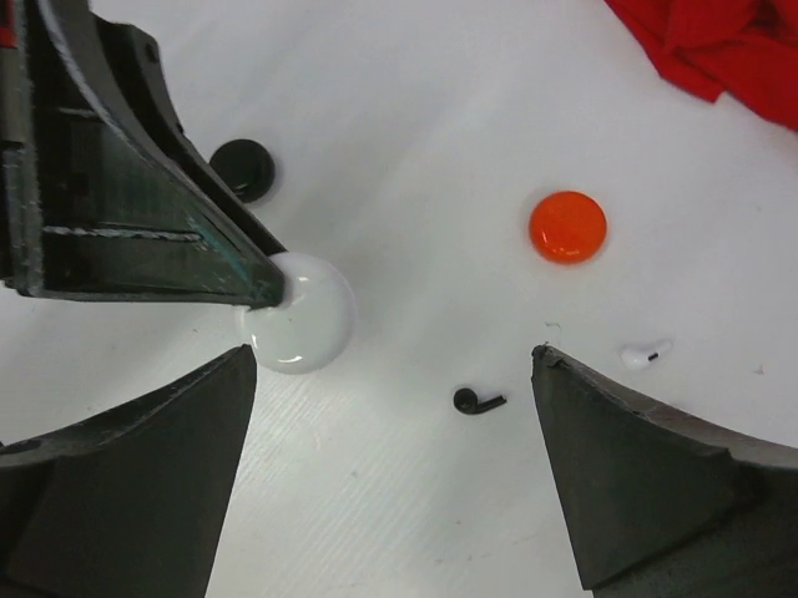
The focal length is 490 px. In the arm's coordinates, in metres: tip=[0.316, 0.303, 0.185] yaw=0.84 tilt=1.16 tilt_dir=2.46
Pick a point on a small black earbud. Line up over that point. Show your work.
Small black earbud: pixel (466, 401)
Going straight down, the gripper lands at: (424, 397)
Gap right in the picture ≈ 0.027 m
Gap up in the picture ≈ -0.004 m
Picture right, in the arm's axes = (cos(yaw), sin(yaw)) = (cos(0.84), sin(0.84)) = (0.667, 0.745)
Picture up, in the arm's axes = (-sin(yaw), cos(yaw)) = (-0.745, 0.667)
Move = gap right × picture right + gap up × picture up = 0.027 × (0.667, 0.745) + (-0.004) × (-0.745, 0.667) = (0.021, 0.017) m
New position = tip + move = (0.316, 0.303) + (0.021, 0.017) = (0.337, 0.320) m
Distance to move = √(0.021² + 0.017²) = 0.027 m
Already lined up (within 0.02 m)? 0.027 ≥ 0.02, so no
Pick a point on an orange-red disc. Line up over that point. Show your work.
Orange-red disc: pixel (566, 223)
Going straight down, the gripper lands at: (424, 397)
Gap right in the picture ≈ 0.094 m
Gap up in the picture ≈ 0.106 m
Picture right, in the arm's axes = (cos(yaw), sin(yaw)) = (cos(0.84), sin(0.84)) = (0.667, 0.745)
Picture up, in the arm's axes = (-sin(yaw), cos(yaw)) = (-0.745, 0.667)
Move = gap right × picture right + gap up × picture up = 0.094 × (0.667, 0.745) + 0.106 × (-0.745, 0.667) = (-0.016, 0.141) m
New position = tip + move = (0.316, 0.303) + (-0.016, 0.141) = (0.300, 0.444) m
Distance to move = √((-0.016)² + 0.141²) = 0.142 m
Already lined up (within 0.02 m)? 0.142 ≥ 0.02, so no
